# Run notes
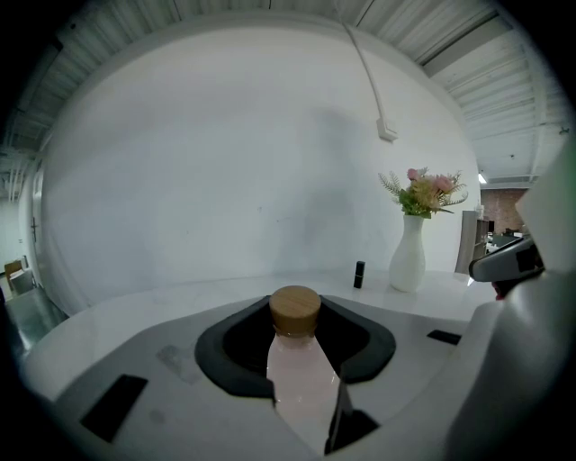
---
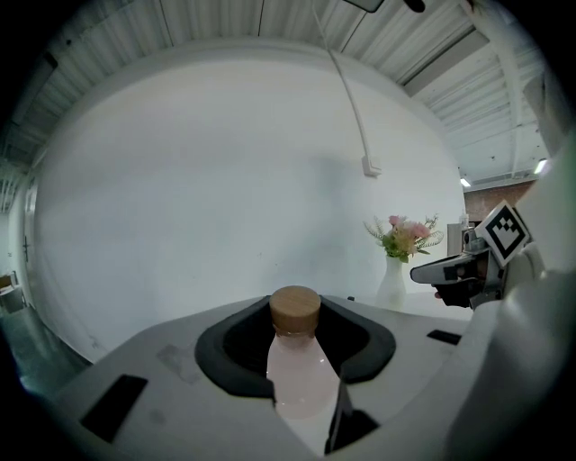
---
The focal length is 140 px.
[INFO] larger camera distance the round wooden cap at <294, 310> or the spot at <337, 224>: the spot at <337, 224>
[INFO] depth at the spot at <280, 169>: 47.1 centimeters
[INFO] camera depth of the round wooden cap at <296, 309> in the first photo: 7.7 centimeters
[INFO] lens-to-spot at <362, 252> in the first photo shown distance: 47.5 centimeters
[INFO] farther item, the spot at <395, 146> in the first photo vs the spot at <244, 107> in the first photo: the spot at <395, 146> in the first photo
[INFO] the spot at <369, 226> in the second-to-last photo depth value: 47.1 centimeters
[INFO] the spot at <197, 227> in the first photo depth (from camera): 37.3 centimeters
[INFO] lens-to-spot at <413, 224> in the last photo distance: 29.1 centimeters
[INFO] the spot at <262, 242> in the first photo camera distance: 41.2 centimeters
